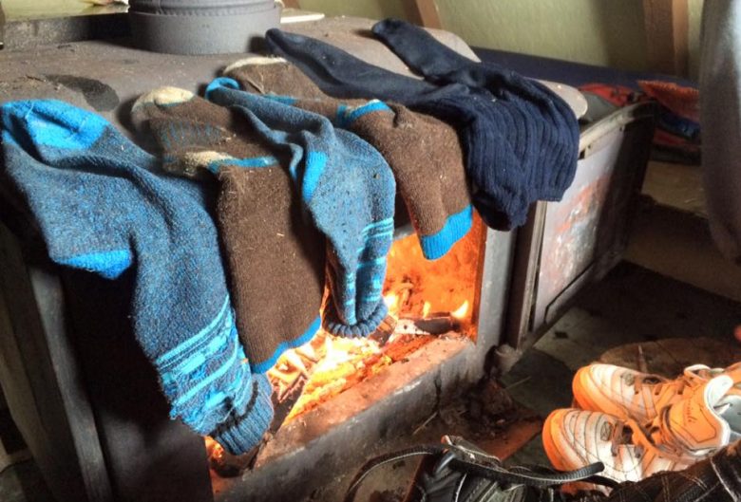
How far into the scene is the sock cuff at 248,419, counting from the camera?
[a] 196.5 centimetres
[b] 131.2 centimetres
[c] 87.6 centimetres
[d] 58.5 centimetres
[c] 87.6 centimetres
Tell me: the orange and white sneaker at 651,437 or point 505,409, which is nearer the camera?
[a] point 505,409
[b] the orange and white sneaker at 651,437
[b] the orange and white sneaker at 651,437
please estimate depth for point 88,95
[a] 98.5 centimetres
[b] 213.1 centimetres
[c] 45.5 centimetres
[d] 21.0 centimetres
[a] 98.5 centimetres
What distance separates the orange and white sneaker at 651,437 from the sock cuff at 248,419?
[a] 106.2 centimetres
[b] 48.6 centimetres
[b] 48.6 centimetres
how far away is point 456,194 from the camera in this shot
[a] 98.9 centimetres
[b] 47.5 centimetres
[a] 98.9 centimetres
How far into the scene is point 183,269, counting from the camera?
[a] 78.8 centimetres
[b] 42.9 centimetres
[a] 78.8 centimetres
